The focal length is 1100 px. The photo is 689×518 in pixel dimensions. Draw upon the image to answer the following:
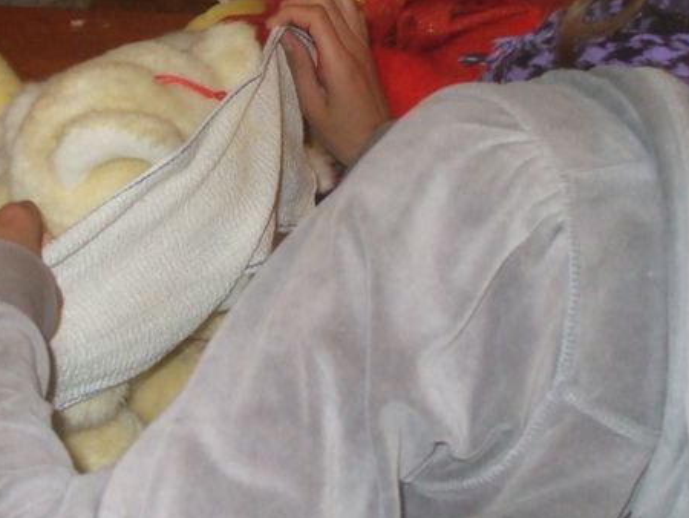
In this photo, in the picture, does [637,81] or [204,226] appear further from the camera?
[204,226]

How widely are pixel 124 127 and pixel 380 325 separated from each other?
42 cm

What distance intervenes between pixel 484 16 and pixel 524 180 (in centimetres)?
83

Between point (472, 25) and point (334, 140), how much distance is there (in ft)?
1.05

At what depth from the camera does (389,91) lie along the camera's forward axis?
1.23 metres

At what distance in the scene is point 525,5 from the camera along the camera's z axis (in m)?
1.34

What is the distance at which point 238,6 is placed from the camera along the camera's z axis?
1256 mm

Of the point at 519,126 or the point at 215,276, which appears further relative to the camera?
the point at 215,276

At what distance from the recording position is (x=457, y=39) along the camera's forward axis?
1.33 m

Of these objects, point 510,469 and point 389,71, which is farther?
point 389,71

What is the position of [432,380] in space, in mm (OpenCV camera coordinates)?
(43, 58, 542)

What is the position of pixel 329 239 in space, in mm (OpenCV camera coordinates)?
(-7, -10, 554)

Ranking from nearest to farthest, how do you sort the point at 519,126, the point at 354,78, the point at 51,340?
the point at 519,126, the point at 51,340, the point at 354,78

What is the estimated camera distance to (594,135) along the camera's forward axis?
56cm

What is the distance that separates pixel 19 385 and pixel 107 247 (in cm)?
21

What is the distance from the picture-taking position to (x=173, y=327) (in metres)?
0.91

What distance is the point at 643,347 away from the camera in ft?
1.88

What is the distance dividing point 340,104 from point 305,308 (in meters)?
0.59

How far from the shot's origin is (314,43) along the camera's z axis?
1.12 metres

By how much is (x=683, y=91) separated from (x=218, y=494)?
1.07 ft

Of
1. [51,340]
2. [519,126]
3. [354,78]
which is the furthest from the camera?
[354,78]

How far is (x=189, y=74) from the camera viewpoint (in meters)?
1.03

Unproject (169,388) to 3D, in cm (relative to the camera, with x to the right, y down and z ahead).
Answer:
(-16, 11, 101)
